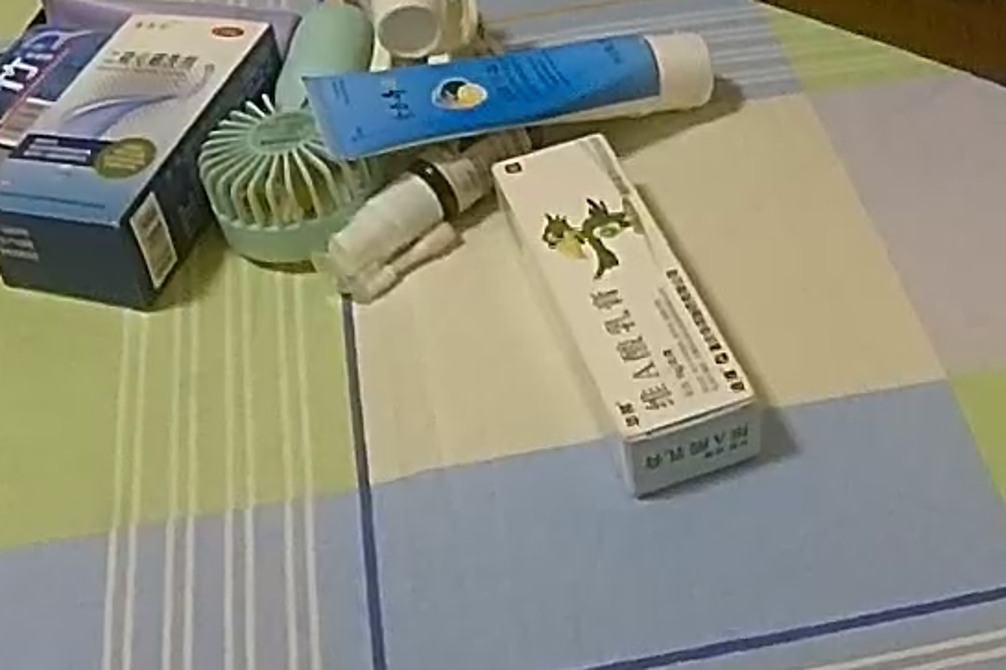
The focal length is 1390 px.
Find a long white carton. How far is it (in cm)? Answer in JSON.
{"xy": [634, 303], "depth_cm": 39.2}
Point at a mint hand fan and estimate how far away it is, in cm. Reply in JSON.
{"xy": [279, 178], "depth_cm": 44.6}
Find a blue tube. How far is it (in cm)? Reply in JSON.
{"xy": [504, 93], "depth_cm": 46.0}
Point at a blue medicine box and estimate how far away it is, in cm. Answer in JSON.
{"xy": [124, 183], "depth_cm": 44.6}
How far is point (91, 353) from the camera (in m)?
0.449
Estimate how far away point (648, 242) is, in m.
0.407
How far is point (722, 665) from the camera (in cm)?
34.2
